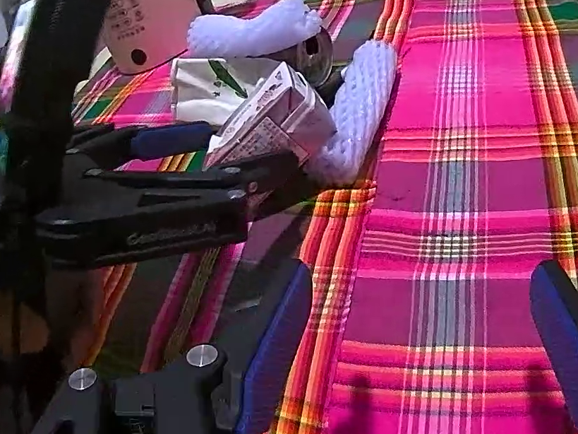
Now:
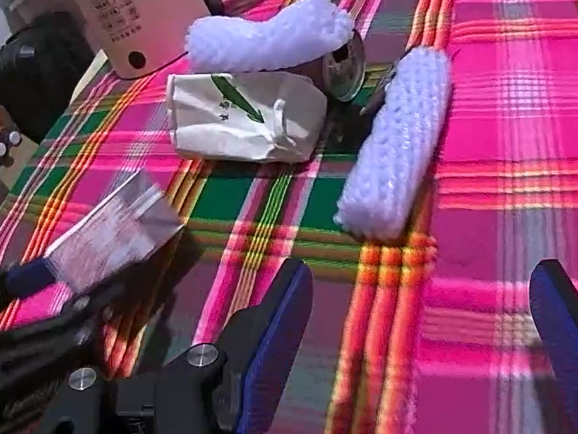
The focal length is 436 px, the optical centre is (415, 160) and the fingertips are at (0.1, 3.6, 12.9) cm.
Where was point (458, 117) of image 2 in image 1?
[403, 97]
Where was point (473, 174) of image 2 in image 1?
[411, 137]
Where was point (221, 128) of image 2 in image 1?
[214, 103]
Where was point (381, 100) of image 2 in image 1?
[341, 79]
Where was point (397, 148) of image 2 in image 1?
[354, 115]
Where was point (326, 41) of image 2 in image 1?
[299, 32]
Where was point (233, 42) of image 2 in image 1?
[227, 34]
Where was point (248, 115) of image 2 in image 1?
[235, 92]
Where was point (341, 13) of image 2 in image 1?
[313, 13]
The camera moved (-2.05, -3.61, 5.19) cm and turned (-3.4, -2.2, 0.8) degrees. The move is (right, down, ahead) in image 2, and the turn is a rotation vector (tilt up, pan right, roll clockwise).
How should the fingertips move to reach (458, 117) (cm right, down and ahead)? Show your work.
In image 1: (403, 97)
Lens distortion: small
Corrected for the turn = (403, 97) rotated by (3.4, 2.2, -0.8) degrees = (419, 70)
Parallax in y = 70 - 117 = -47 px
Pixels from centre = 70 - 160 = -90 px
Depth = (focal length × move down - pixels from centre × move ahead) / parallax = (436 × (-3.61) - (-90) × 5.19) / (-47) = (-1573.96 - (-467.1)) / (-47) = -1106.86 / (-47) = 23.6 cm
Right of the camera = (x - centre x) × depth / focal length = (458 - 415) × 23.6 / 436 = 2.3 cm
Down from the camera = (y - centre y) × depth / focal length = (117 - 160) × 23.6 / 436 = -2.3 cm
Offset = (right, down, depth) - fingertips = (2.3, -2.3, 23.6) - (0.1, 3.6, 12.9) = (2.2, -5.9, 10.7) cm
Would closing now pinch that exact spot? no
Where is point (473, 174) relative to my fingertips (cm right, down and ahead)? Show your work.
In image 1: (411, 137)
Lens distortion: small
Corrected for the turn = (411, 137) rotated by (3.4, 2.2, -0.8) degrees = (427, 111)
Parallax in y = 111 - 174 = -63 px
Pixels from centre = 111 - 160 = -49 px
Depth = (focal length × move down - pixels from centre × move ahead) / parallax = (436 × (-3.61) - (-49) × 5.19) / (-63) = (-1573.96 - (-254.31)) / (-63) = -1319.65 / (-63) = 20.9 cm
Right of the camera = (x - centre x) × depth / focal length = (473 - 415) × 20.9 / 436 = 2.8 cm
Down from the camera = (y - centre y) × depth / focal length = (174 - 160) × 20.9 / 436 = 0.7 cm
Offset = (right, down, depth) - fingertips = (2.8, 0.7, 20.9) - (0.1, 3.6, 12.9) = (2.7, -2.9, 8.0) cm
Would closing now pinch that exact spot? no
